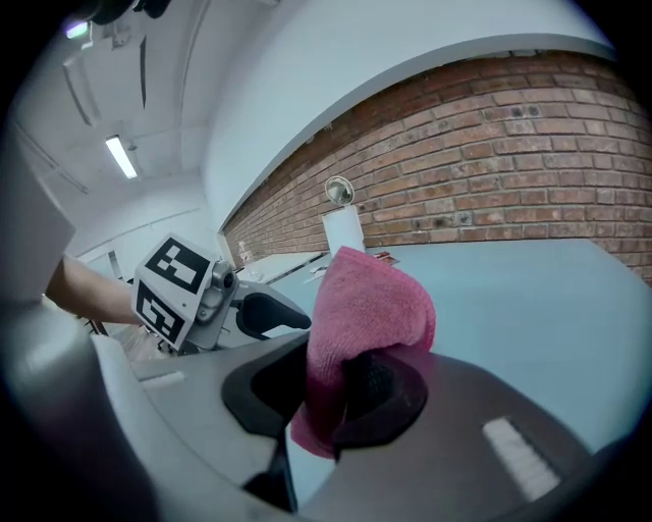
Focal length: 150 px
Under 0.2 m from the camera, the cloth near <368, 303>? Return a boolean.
true

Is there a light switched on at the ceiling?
Yes, there is.

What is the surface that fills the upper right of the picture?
A brick wall

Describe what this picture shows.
A gripper holds a pink cloth over a pale blue table, with a second gripper bearing black-and-white markers at the left and a brick wall behind.

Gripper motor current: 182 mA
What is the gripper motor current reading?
The gripper motor current is 182 mA.

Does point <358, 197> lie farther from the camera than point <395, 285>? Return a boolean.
true

